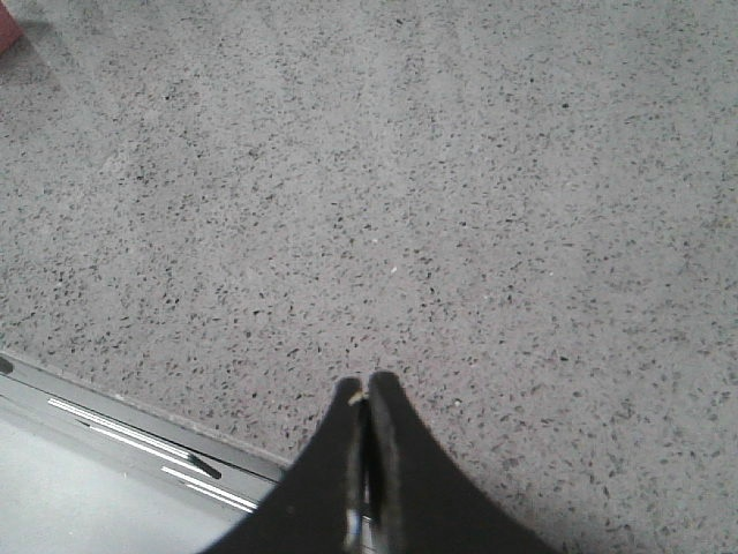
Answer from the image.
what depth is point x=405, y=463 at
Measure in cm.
Roughly 8.0cm.

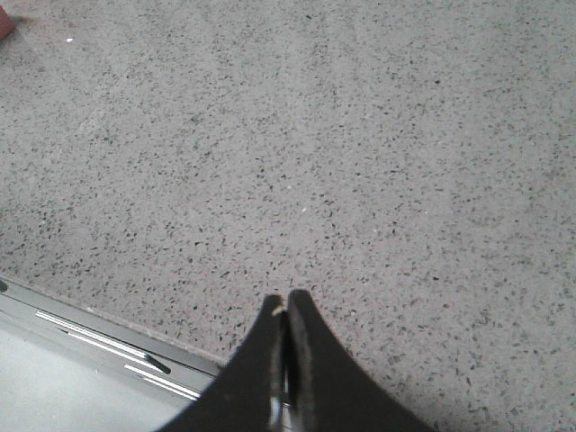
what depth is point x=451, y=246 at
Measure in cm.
Roughly 23.2cm.

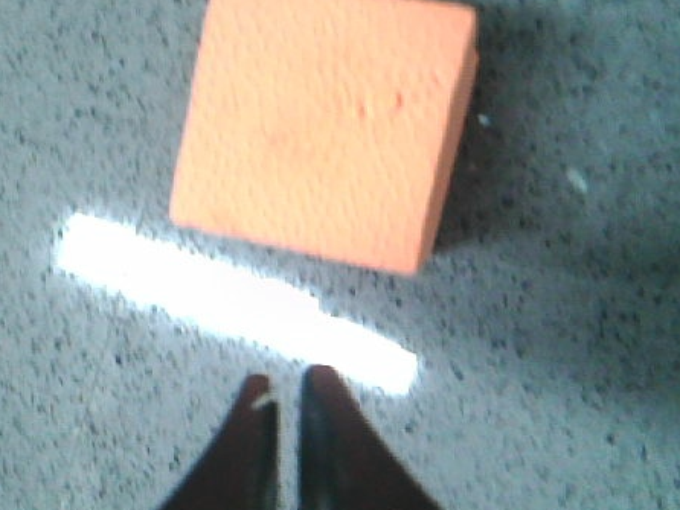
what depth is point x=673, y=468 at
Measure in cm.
Roughly 21.9cm.

